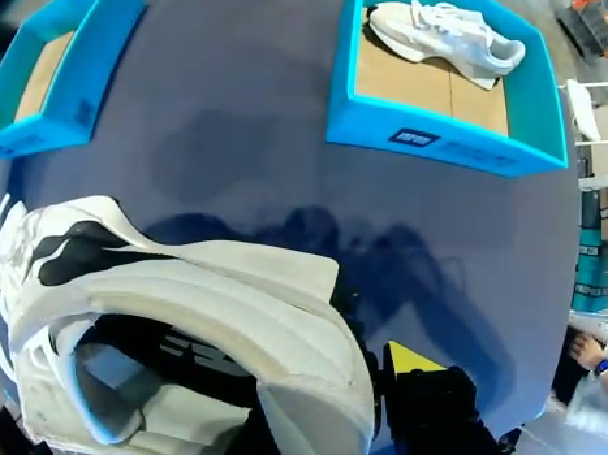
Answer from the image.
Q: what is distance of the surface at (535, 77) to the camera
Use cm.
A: 31.6
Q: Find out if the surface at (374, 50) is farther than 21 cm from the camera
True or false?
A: True
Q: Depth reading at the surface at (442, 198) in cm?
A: 39.9
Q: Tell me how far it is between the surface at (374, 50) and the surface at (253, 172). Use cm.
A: 28.4
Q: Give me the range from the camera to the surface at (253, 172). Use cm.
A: 37.4
